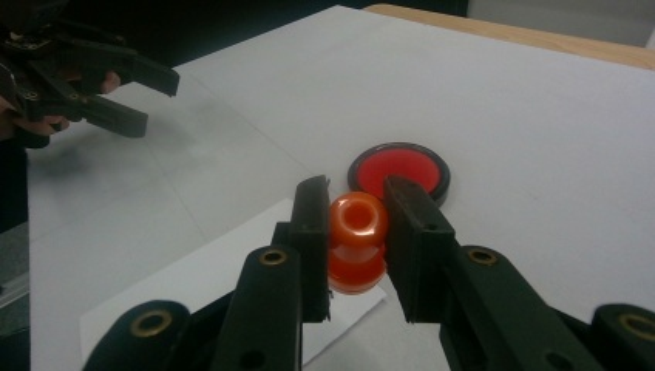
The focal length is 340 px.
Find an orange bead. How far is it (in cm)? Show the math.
Pixel: (357, 212)
Opposite edges: (356, 293), (360, 192)
Size in the image = √((360 − 356)² + (293 − 192)²) = 101 px
Physical size ≈ 3.0 cm
Distance = focal length × physical size ÷ size in the image = 340 × 3.0 ÷ 101 = 10.1 cm
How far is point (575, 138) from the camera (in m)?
0.24
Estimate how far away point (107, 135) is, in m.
0.35
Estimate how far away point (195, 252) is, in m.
0.22
